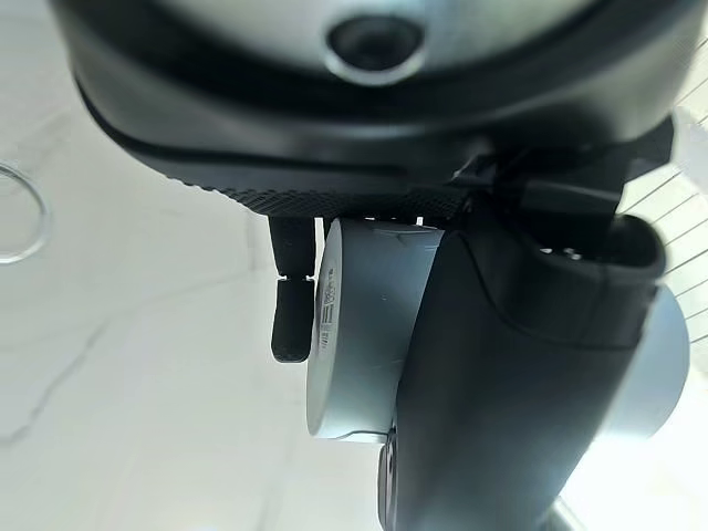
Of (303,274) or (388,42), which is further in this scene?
(303,274)

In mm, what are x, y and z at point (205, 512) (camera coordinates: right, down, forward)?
(-277, 394, 566)

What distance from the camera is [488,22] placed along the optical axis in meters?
0.04

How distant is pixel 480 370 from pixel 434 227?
0.06m

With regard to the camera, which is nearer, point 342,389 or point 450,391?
point 450,391

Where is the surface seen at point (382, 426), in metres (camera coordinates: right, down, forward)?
(0.003, 0.041, 0.093)

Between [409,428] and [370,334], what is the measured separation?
2.4 cm

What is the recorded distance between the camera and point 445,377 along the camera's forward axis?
0.216 ft

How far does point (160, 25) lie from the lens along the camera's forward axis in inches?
1.72

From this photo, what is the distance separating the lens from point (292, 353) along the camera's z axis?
137 millimetres

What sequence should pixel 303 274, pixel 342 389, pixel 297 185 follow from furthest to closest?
pixel 303 274
pixel 342 389
pixel 297 185

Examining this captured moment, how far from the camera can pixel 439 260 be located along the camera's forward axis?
0.07 m

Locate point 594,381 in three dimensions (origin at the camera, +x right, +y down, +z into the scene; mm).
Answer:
(37, 17, 55)

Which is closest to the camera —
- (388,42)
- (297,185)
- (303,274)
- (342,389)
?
(388,42)

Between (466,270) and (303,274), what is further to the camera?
(303,274)

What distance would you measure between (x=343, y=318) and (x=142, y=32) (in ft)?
0.22

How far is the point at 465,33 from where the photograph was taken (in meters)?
0.04

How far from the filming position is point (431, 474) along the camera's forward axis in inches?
2.76

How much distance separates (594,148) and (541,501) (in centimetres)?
6.4

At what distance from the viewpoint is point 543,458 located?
6.2 centimetres

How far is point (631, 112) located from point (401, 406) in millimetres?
74

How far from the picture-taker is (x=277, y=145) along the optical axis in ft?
0.18
